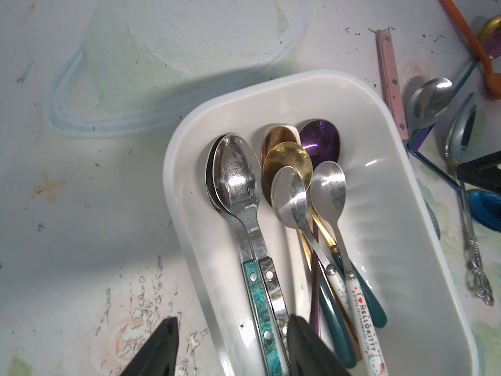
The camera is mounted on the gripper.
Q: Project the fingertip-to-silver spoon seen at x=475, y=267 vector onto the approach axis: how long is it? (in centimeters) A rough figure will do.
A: 11 cm
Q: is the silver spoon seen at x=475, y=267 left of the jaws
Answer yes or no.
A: no
